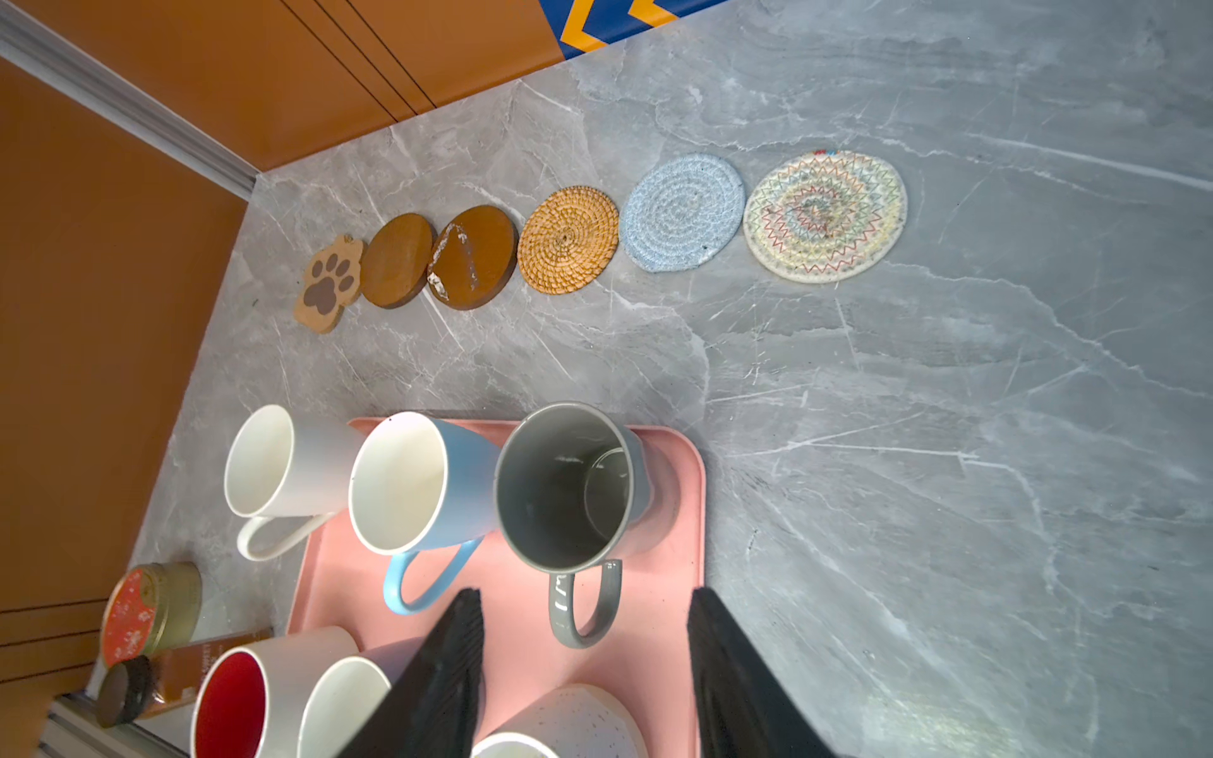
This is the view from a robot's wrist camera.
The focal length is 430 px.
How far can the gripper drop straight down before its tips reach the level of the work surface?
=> about 21.9 centimetres
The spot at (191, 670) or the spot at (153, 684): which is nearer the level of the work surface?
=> the spot at (191, 670)
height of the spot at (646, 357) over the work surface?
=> about 0.0 centimetres
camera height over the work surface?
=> about 31.6 centimetres
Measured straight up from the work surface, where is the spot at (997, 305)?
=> about 0.0 centimetres
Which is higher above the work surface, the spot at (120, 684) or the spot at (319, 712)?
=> the spot at (120, 684)
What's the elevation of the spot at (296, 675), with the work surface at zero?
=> about 6.8 centimetres
